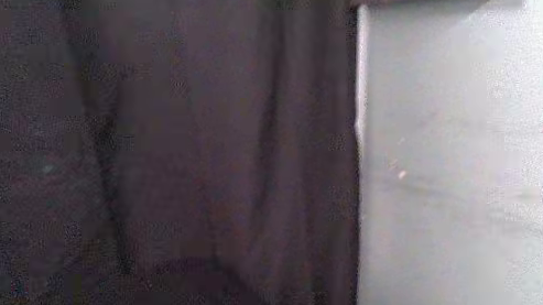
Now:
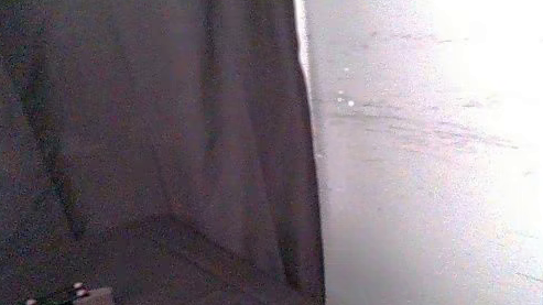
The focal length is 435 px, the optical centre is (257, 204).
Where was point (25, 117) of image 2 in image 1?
[96, 159]
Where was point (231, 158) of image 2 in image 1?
[279, 211]
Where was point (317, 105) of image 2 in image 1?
[368, 170]
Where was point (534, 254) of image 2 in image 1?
out of view
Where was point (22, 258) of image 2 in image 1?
[73, 288]
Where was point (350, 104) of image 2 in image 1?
[401, 174]
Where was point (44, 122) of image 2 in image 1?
[112, 165]
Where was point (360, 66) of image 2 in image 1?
[415, 142]
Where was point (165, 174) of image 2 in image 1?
[214, 221]
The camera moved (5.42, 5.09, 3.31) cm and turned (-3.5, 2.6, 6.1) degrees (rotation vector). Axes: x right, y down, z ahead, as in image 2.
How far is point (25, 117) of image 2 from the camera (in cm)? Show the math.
Same point in image 1: (96, 159)
Lens distortion: small
Without the rotation = (96, 159) rotated by (3.5, -2.6, -6.1) degrees = (67, 150)
Shift in x = 67 - 25 = 42 px
Pixels from centre = 67 - 257 = -190 px
Depth = (focal length * move right - pixels from centre * move ahead) / shift = (435 * 5.42 - (-190) * 3.31) / 42 = (2357.7 - (-628.9)) / 42 = 2986.6 / 42 = 71.1 cm
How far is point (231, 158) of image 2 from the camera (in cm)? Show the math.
Same point in image 1: (279, 211)
Lens distortion: small
Without the rotation = (279, 211) rotated by (3.5, -2.6, -6.1) degrees = (258, 183)
Shift in x = 258 - 231 = 27 px
Pixels from centre = 258 - 257 = 1 px
Depth = (focal length * move right - pixels from centre * move ahead) / shift = (435 * 5.42 - 1 * 3.31) / 27 = (2357.7 - 3.31) / 27 = 2354.39 / 27 = 87.2 cm
